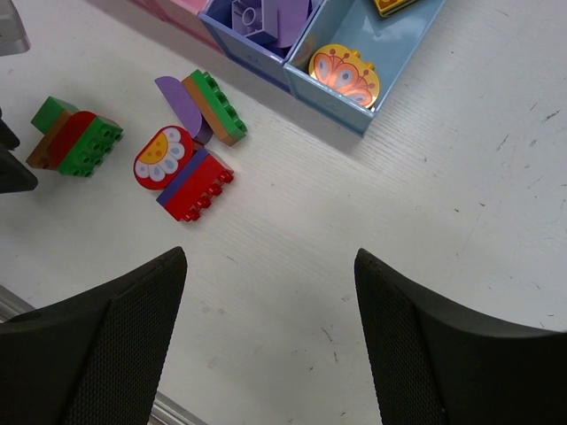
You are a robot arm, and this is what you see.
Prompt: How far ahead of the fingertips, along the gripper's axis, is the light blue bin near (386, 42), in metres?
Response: about 0.232 m

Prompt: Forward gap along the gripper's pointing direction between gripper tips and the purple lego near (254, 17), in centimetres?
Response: about 20.8 cm

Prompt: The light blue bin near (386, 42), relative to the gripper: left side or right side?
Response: right

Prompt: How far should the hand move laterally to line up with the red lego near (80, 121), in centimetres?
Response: left 18.2 cm

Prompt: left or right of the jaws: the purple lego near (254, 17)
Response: left

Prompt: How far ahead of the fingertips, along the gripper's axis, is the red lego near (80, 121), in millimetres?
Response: about 185 mm

